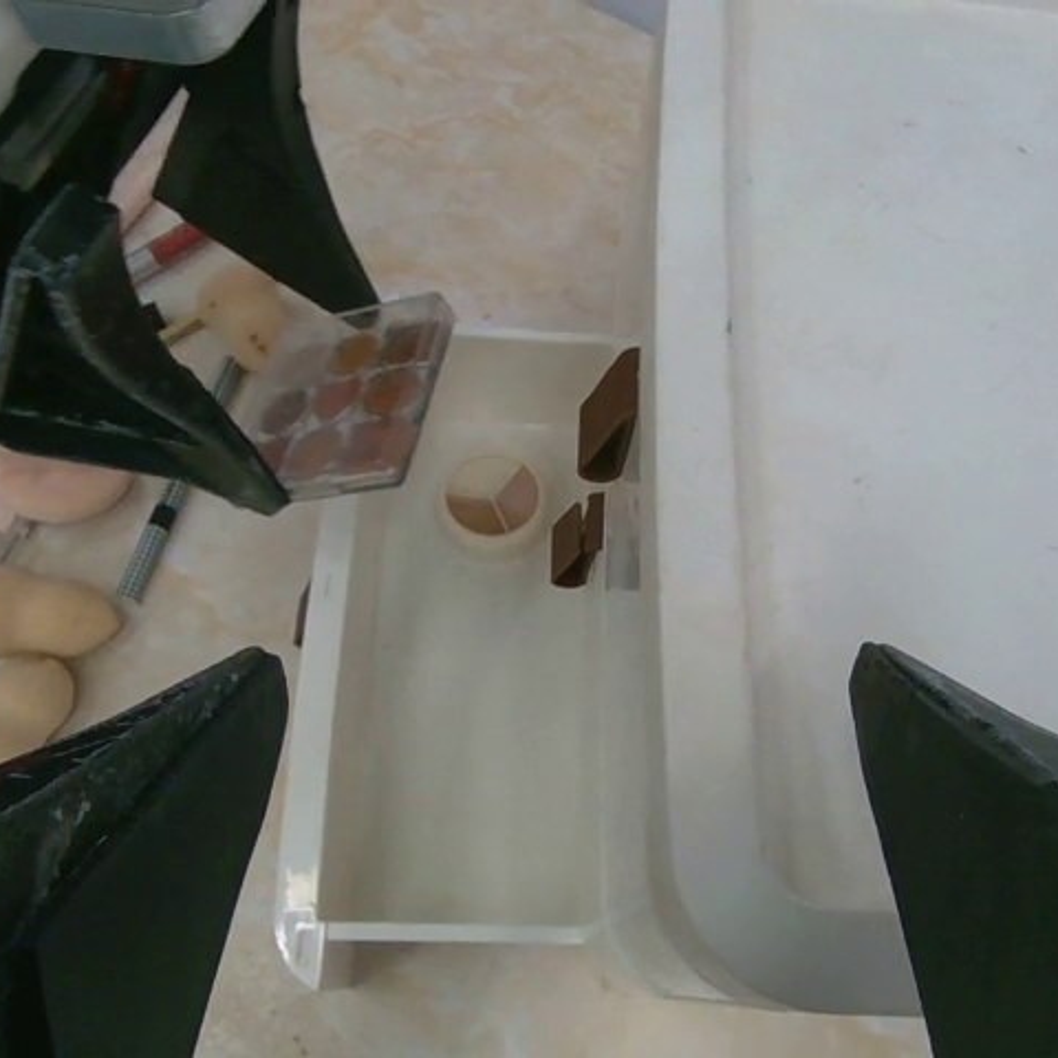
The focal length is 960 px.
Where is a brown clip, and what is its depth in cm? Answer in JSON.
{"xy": [609, 408], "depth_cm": 24.0}
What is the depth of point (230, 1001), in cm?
35.5
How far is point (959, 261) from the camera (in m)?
0.225
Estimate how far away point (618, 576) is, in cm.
26.6
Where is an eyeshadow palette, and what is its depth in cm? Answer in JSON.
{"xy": [342, 386], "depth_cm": 30.4}
